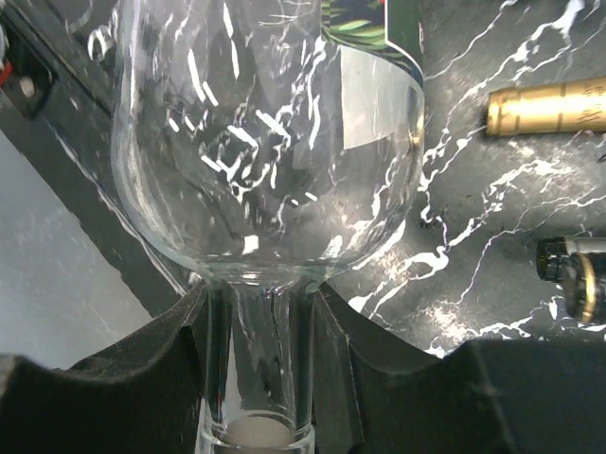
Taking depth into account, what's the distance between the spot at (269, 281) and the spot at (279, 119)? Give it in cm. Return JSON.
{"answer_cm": 4.1}
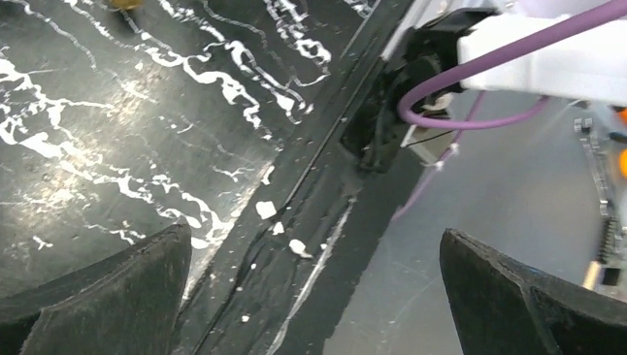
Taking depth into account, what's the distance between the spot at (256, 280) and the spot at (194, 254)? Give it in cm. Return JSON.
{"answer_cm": 7.0}
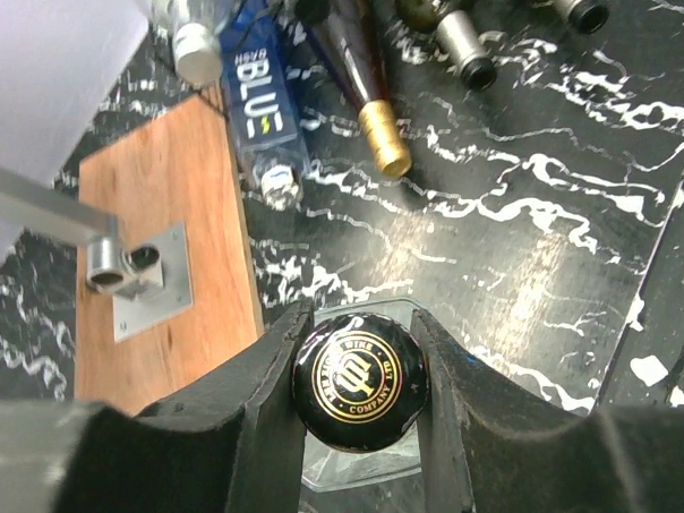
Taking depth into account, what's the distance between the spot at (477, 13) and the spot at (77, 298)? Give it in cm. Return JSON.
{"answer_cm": 52.5}
